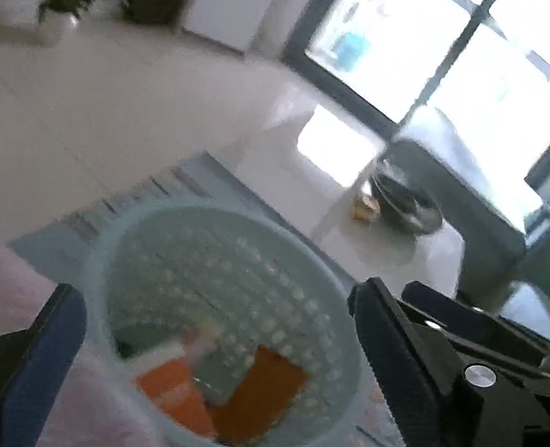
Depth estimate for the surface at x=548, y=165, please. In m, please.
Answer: 2.48 m.
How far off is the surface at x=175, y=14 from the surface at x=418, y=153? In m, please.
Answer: 1.67 m.
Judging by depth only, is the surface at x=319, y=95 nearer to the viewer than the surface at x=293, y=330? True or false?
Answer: False.
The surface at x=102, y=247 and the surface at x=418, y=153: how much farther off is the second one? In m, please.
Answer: 1.41 m.
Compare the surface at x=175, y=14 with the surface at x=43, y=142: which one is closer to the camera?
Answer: The surface at x=43, y=142.
